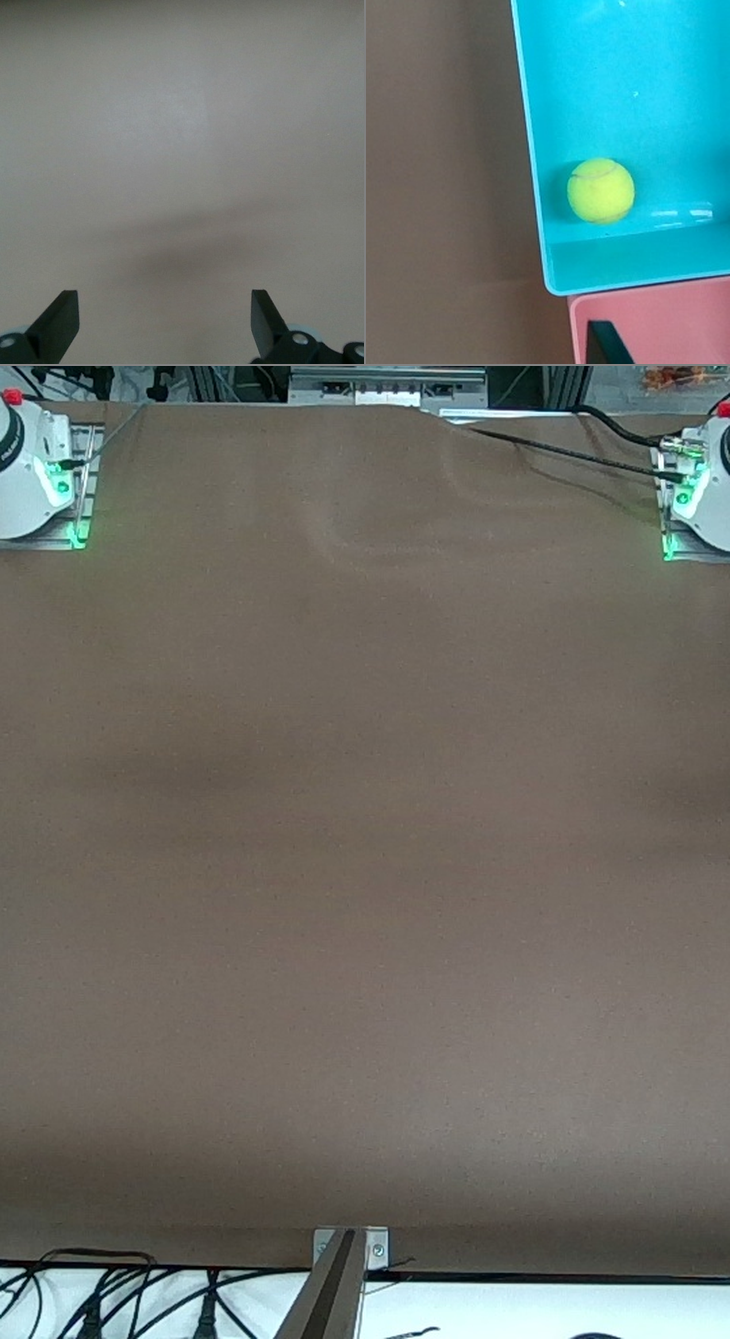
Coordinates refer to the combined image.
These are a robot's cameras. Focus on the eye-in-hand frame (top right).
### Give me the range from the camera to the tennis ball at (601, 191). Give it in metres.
Estimated at 0.489 m.

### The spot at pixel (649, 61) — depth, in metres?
Roughly 0.522 m.

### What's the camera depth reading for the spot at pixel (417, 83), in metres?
About 0.496 m.

